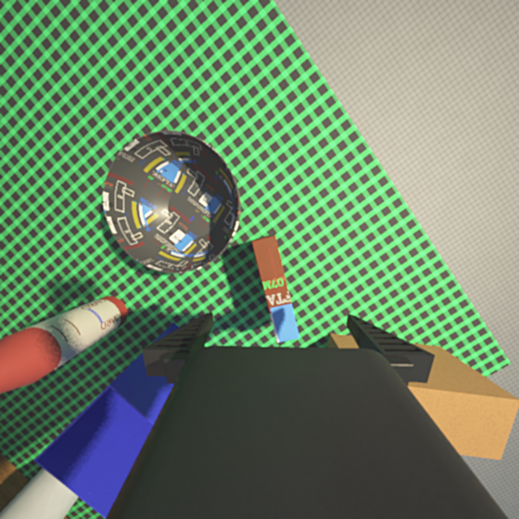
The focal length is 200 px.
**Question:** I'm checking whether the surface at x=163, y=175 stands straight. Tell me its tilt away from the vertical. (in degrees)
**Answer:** ~45 deg.

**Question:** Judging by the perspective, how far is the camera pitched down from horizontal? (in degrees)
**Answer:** ~82 deg.

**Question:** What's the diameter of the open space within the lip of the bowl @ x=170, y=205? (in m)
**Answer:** ~0.143 metres.

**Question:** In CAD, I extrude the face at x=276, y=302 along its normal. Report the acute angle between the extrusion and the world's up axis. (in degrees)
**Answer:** ~0 deg.

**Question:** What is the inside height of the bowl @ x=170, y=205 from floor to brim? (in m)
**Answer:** ~0.064 metres.

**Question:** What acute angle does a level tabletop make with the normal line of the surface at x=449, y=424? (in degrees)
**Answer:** ~90 deg.

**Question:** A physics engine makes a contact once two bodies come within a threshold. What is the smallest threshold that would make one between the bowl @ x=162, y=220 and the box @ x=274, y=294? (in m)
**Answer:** ~0.020 metres.

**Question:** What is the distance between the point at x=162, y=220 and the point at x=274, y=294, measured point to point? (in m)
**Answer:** ~0.182 metres.

